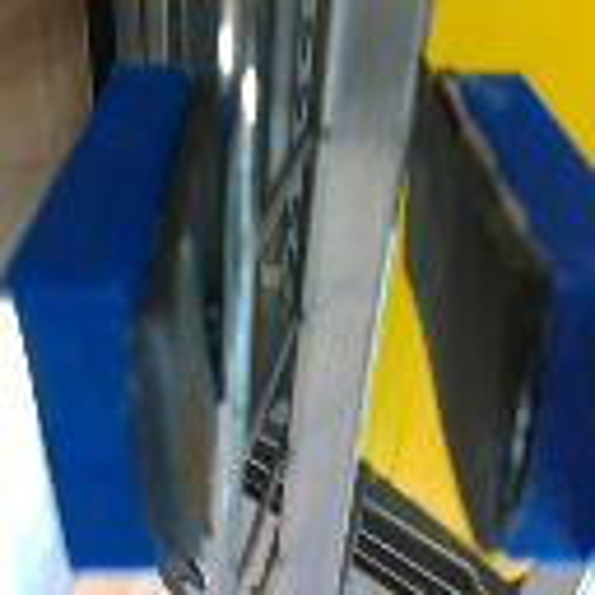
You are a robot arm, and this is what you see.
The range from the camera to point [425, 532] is 27 centimeters.
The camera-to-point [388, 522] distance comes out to 27 centimeters.
